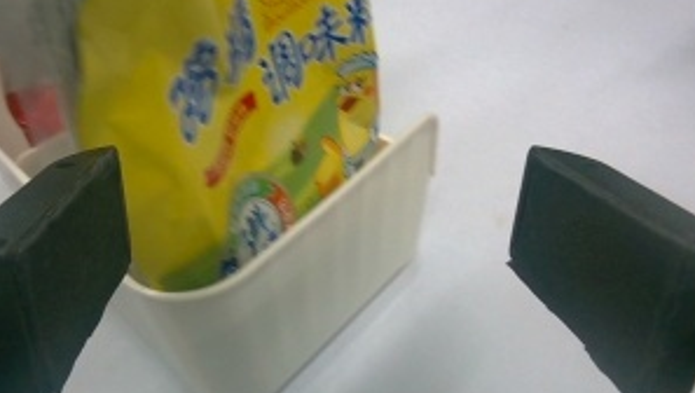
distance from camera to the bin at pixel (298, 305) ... 187 millimeters
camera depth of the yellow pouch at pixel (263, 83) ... 155 millimeters
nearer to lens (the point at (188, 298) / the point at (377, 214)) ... The point at (188, 298)
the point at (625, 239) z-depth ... 82 millimeters
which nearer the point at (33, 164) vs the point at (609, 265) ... The point at (609, 265)
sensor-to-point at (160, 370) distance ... 215 millimeters
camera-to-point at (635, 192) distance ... 87 millimeters
